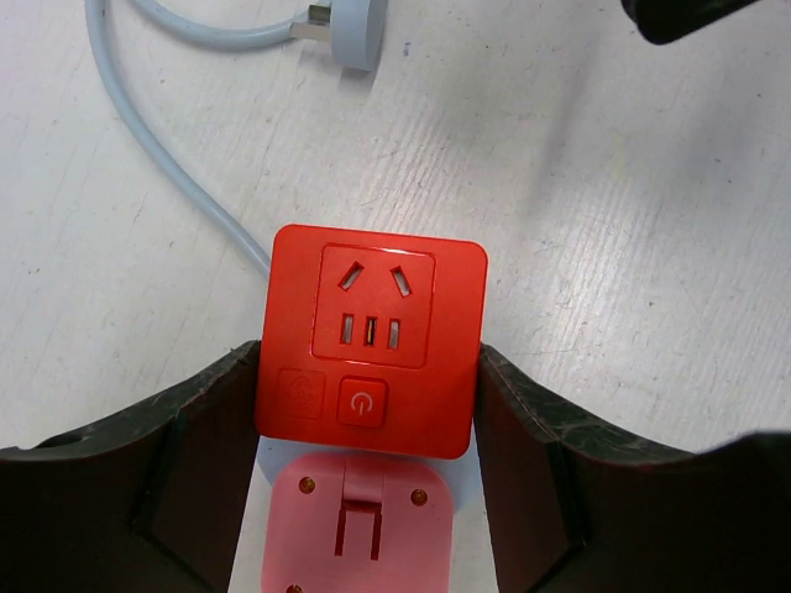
[request] The gripper needs to line up with the pink adapter at (361,524); what side-to-side move does that take? Tell me briefly.
[reply] 3 mm left, more or less.
[request] Current distance from fingertips to the red plastic cube socket at (375,314)? Answer in a sentence.
[reply] I estimate 23 mm.
